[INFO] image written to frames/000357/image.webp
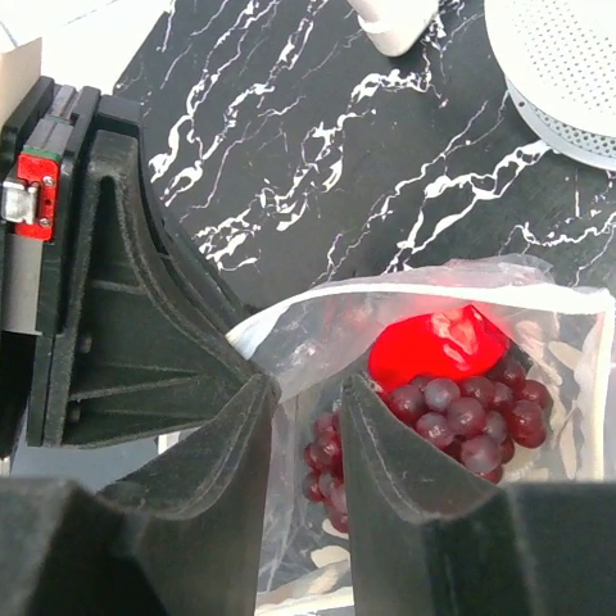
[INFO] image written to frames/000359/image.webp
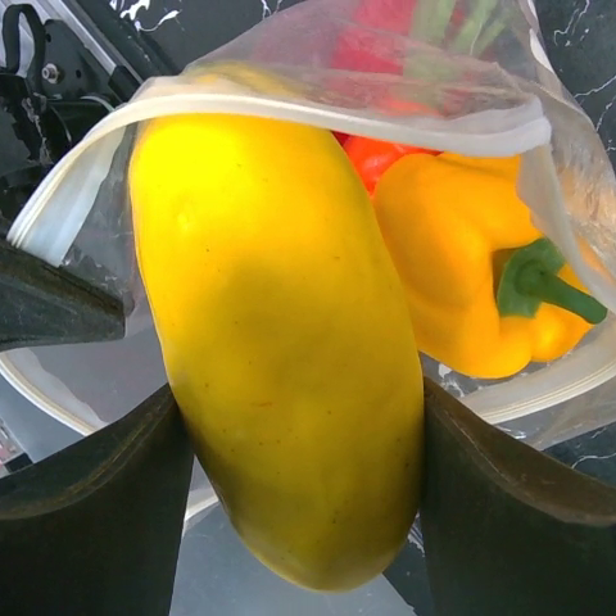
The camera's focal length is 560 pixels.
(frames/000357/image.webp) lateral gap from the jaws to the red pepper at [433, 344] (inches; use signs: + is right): +3
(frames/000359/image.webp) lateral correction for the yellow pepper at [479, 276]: right
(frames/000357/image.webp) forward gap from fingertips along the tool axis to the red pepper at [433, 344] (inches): 5
